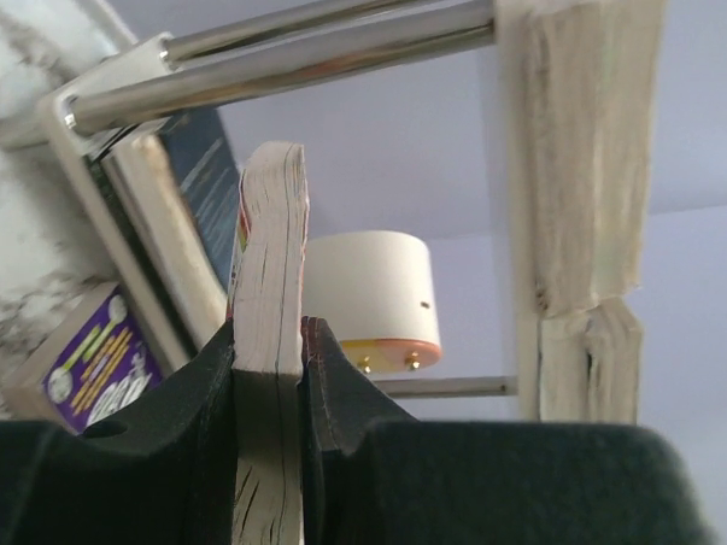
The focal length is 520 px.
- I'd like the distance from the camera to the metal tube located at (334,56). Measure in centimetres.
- ~29.3cm.
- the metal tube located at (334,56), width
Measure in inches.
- ~1.0in.
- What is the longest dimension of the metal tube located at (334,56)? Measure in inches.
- ~10.3in.
